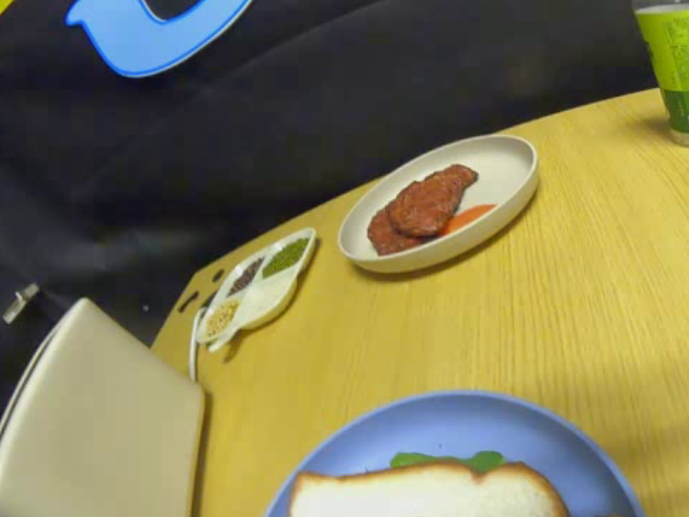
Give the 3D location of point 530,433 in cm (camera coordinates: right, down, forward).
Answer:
(8.1, 9.0, 18.2)

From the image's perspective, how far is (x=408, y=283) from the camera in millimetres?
384

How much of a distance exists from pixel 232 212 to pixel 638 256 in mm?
651

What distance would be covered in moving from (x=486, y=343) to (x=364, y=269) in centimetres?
19.4

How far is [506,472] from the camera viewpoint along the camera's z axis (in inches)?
6.12

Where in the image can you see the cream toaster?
[91, 449]

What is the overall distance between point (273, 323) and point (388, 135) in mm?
331

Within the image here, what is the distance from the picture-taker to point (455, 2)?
1.586 ft

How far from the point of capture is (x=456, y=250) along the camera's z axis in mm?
355

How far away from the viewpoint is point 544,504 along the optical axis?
13.7 cm

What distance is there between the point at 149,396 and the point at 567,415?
32.0 centimetres

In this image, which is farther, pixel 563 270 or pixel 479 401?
pixel 563 270

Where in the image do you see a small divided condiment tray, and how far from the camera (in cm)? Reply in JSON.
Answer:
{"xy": [259, 283], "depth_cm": 54.1}

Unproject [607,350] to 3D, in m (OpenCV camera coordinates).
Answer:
(0.138, 0.054, 0.213)

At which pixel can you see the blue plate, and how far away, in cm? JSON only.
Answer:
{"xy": [446, 414], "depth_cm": 21.6}

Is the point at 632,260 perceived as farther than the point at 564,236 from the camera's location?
No

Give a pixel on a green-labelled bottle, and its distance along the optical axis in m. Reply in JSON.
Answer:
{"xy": [685, 51], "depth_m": 0.249}

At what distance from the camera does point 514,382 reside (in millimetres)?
234

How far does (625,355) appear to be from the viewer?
0.661ft

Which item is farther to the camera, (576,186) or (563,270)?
(576,186)

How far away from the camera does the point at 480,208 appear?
1.299 feet
